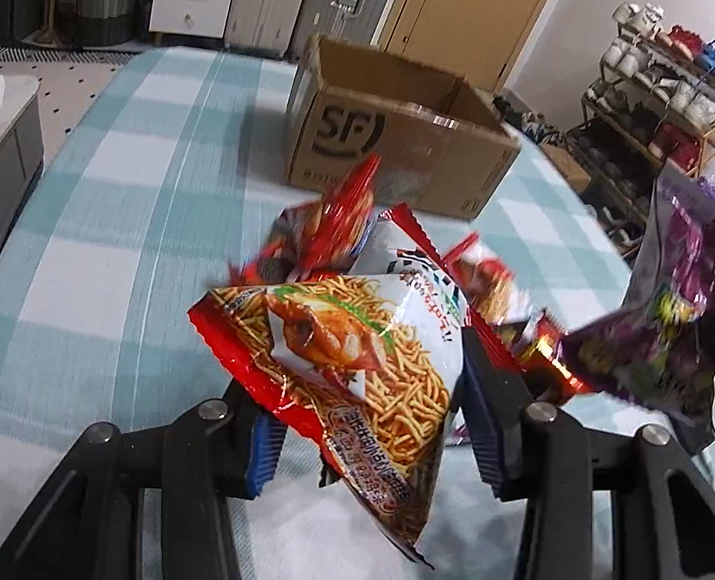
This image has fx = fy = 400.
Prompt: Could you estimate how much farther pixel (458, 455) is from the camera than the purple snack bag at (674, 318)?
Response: about 0.148 metres

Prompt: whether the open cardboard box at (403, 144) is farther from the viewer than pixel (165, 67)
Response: no

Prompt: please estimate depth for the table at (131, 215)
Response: about 0.307 metres

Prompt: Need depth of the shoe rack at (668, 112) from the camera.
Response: about 1.313 metres

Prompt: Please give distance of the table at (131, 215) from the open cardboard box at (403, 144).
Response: about 0.267 metres

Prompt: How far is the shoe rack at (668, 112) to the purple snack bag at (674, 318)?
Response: about 1.970 metres

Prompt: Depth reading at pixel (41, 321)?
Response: about 0.219 metres

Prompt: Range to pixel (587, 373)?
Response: about 0.151 metres

